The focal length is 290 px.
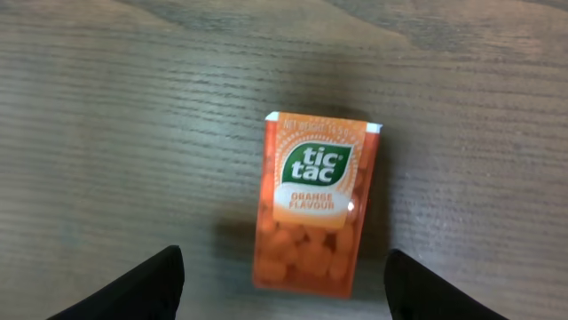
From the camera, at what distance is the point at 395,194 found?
10.9 cm

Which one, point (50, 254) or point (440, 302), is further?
point (50, 254)

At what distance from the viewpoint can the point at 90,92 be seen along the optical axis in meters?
0.112

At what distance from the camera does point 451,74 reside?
0.102 metres

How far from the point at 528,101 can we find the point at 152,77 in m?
0.138

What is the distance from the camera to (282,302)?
118mm

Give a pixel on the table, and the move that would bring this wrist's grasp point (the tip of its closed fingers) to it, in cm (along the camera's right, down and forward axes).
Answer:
[106,133], offset (-6.8, -4.6, 1.7)

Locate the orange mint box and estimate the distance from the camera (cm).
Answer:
(318, 209), 9.6 cm

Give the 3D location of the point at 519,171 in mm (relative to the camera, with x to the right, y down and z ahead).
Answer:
(89, 4, 105)

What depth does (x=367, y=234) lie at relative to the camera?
112 millimetres

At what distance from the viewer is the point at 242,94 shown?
0.355 ft

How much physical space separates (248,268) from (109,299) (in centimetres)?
5.9

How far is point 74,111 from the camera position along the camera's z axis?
0.371 feet

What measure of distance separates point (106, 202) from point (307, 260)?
0.084 m

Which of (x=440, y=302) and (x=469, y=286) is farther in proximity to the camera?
(x=469, y=286)

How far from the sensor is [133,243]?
0.119m

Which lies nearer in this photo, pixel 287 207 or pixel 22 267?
pixel 287 207

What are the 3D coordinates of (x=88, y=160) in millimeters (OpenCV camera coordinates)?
(-76, 0, 115)

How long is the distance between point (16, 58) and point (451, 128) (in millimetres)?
169
